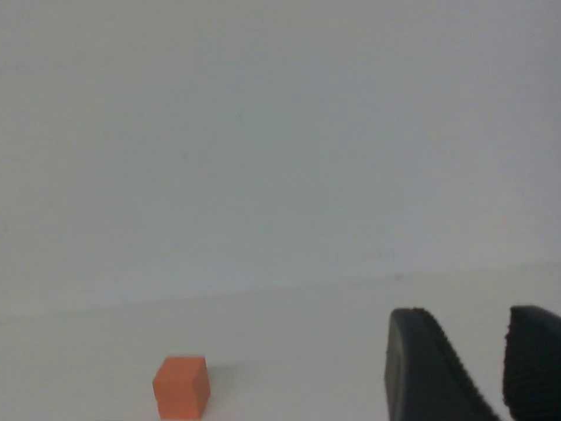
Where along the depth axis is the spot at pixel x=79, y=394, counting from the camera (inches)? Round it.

Around 19 inches.

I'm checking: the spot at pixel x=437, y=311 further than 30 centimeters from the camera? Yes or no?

Yes

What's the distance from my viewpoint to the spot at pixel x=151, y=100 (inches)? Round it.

The spot at pixel x=151, y=100 sits about 21 inches away.

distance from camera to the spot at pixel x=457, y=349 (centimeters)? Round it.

About 47 centimeters.

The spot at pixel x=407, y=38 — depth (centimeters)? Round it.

53 centimeters.

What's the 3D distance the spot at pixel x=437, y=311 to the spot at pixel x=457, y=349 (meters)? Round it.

The distance is about 0.07 meters.

